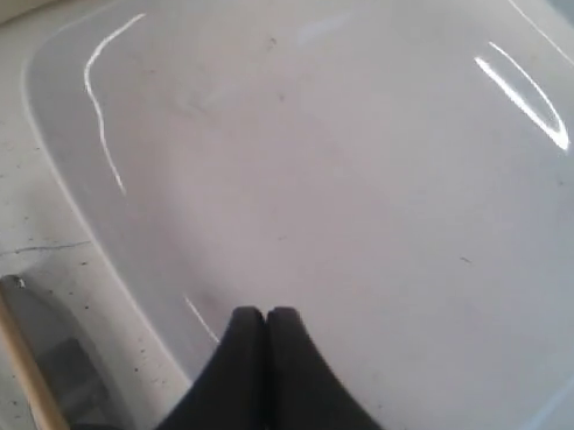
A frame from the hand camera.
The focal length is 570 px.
**Question:** Which is closest to the camera between the surface at (551, 134) and the surface at (118, 128)?
**Answer:** the surface at (118, 128)

**Question:** Which of the surface at (159, 8) and the surface at (302, 374) is at the front, depth-wise?
**Answer:** the surface at (302, 374)

**Question:** Not the pixel distance, the real one: how far is the surface at (302, 374) from the surface at (242, 41)?
**Answer:** 20.4 cm

**Question:** In terms of distance from the camera, does the surface at (424, 425) exceed the surface at (242, 41)? Answer yes or no.
**Answer:** no

